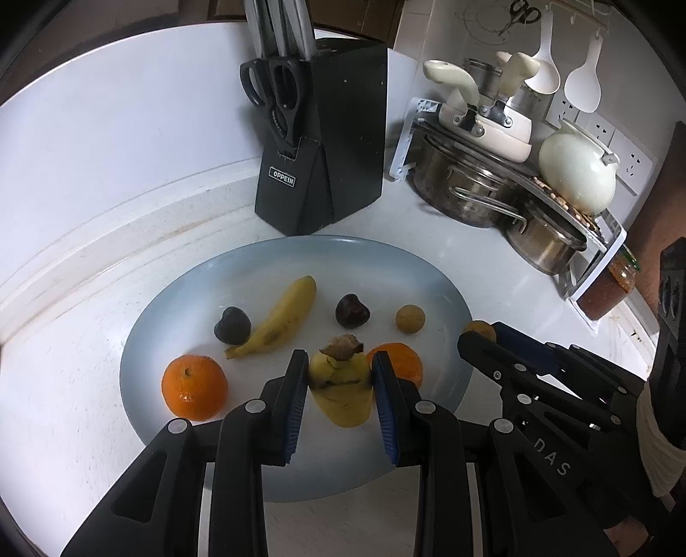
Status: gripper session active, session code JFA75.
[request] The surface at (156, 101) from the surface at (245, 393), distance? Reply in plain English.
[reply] Looks like 28.7 cm.
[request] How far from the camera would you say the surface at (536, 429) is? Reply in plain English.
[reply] Roughly 6.5 cm.
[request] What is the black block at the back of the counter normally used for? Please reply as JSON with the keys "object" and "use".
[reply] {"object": "knife block", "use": "storing kitchen knives and scissors"}
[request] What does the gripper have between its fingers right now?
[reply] A yellow fruit with a brown top
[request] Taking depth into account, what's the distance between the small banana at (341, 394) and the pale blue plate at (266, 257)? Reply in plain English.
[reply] Close to 18.1 cm.
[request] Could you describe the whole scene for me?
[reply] This is a kitchen counter with a large pale blue oval plate holding several pieces of fruit, including a banana and orange-coloured round fruit. A black gripper reaches in from the front, with a yellow fruit between its fingers. Behind the plate are a black knife block and a rack with pots and pans, with white utensils hanging on the wall.
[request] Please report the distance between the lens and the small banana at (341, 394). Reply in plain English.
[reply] That's 10.1 cm.
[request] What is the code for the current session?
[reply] JFA75
